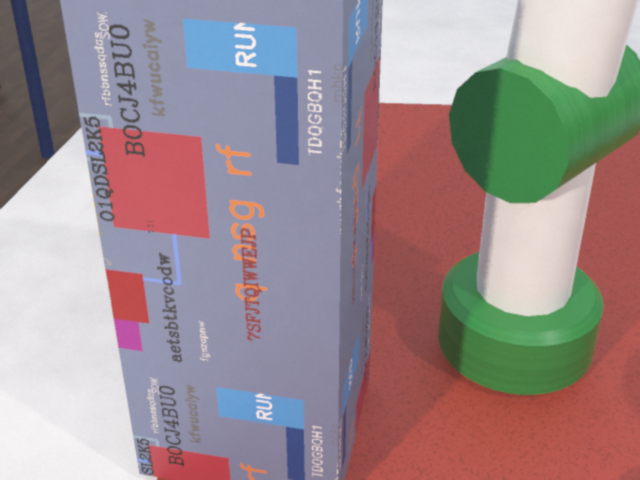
[INFO] the surface at (246, 393) z-depth (centimeters): 32.3
[INFO] the surface at (128, 199) camera range (centimeters): 28.6
[INFO] the surface at (299, 294) distance to camera (centimeters): 29.3
[INFO] the surface at (366, 45) distance from the surface at (230, 399) (centimeters): 13.1
[INFO] nearer item, the surface at (230, 399) vs the surface at (366, 45): surface at (366, 45)
[INFO] range to the surface at (259, 182) (centimeters): 27.3
[INFO] depth to the surface at (548, 95) (centimeters): 31.8
[INFO] d(the surface at (246, 393), the surface at (128, 199)) (centimeters): 8.2
